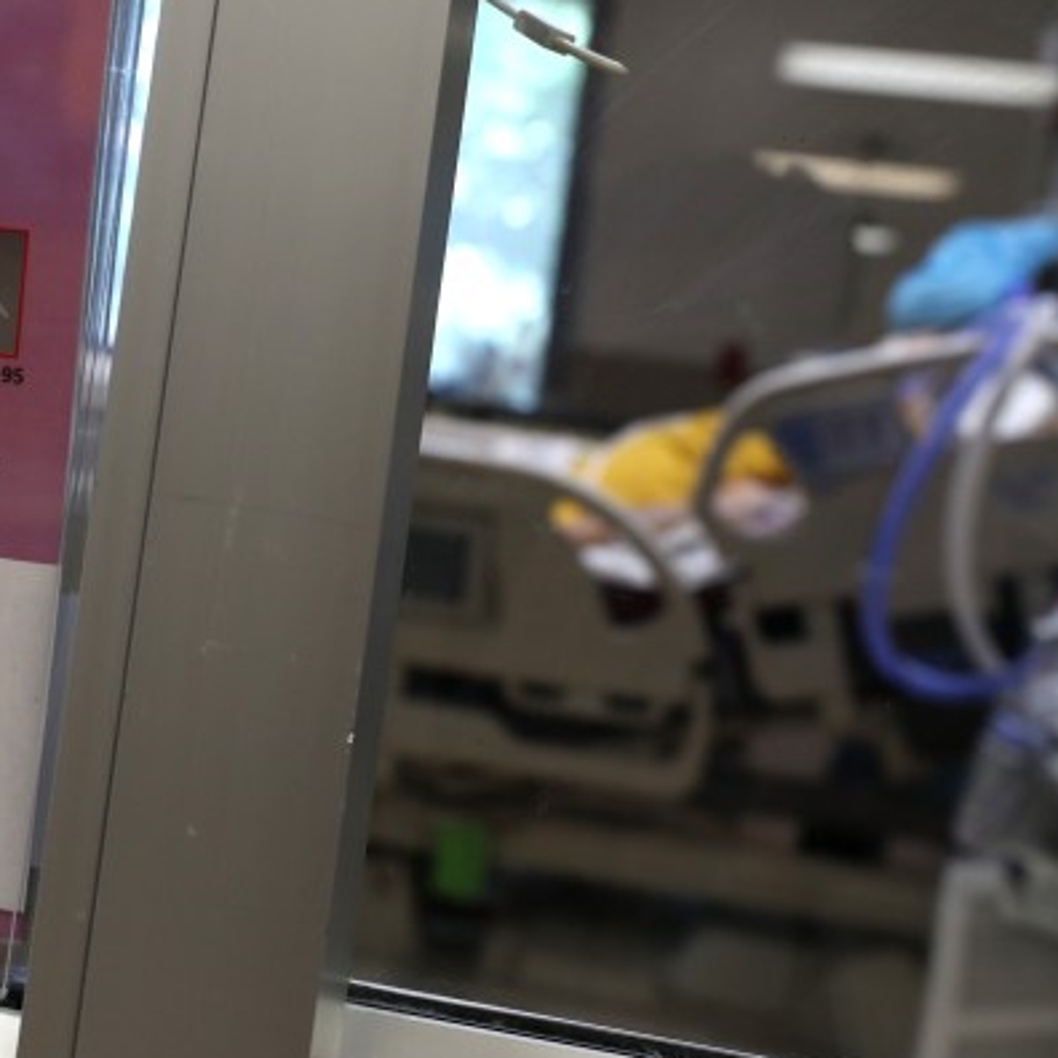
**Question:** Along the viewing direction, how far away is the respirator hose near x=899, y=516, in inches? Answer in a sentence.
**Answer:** The z-distance from the camera to the respirator hose near x=899, y=516 is 141.2 inches.

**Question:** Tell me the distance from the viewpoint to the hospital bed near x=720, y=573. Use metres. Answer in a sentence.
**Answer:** In this image, the depth of the hospital bed near x=720, y=573 is roughly 3.631 metres.

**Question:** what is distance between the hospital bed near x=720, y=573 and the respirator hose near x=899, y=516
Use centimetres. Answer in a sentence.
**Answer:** The distance from the hospital bed near x=720, y=573 to the respirator hose near x=899, y=516 is 23.2 centimetres.

